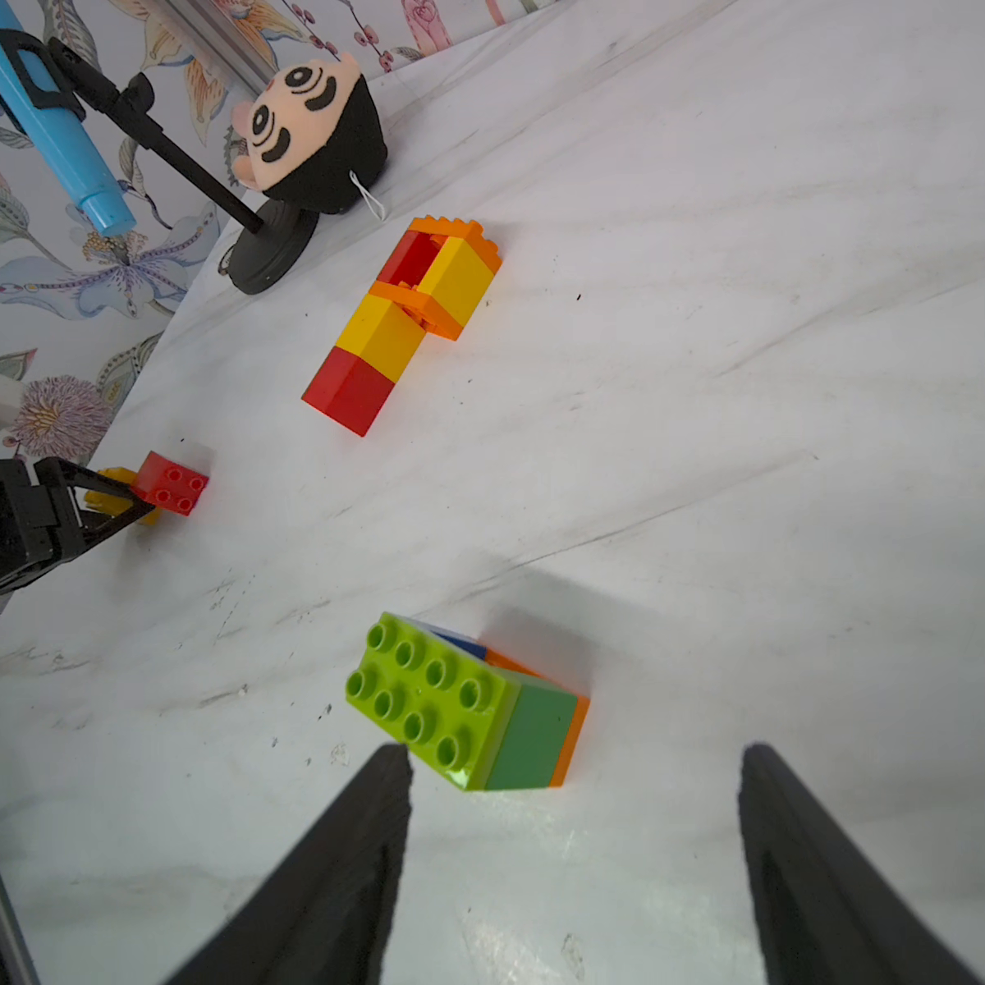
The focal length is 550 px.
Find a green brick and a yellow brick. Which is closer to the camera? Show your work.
Green brick: pixel (543, 709), depth: about 19.0 cm
Yellow brick: pixel (385, 336), depth: about 34.3 cm
Compare the depths: 19.0 < 34.3
Closer: green brick
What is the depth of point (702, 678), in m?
0.20
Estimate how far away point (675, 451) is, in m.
0.24
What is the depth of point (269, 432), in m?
0.41
